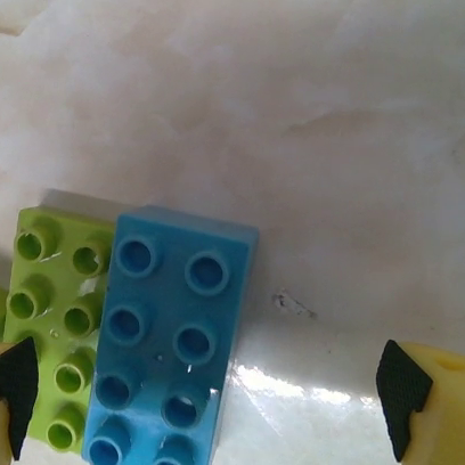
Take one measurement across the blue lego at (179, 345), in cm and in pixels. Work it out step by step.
True span ≈ 3.0 cm
Edge pixels: (100, 331), (230, 354)
Apparent span = √((230 − 100)² + (354 − 331)²) = 132 px
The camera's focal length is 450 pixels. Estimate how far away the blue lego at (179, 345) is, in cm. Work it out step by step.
Distance = focal length × true span ÷ apparent span = 450 × 3.0 ÷ 132 = 10.2 cm
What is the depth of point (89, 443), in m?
0.11
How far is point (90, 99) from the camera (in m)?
0.12
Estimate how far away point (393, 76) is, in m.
0.11
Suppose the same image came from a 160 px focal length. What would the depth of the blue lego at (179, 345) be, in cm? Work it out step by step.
Distance = focal length × true span ÷ apparent span = 160 × 3.0 ÷ 132 = 3.6 cm
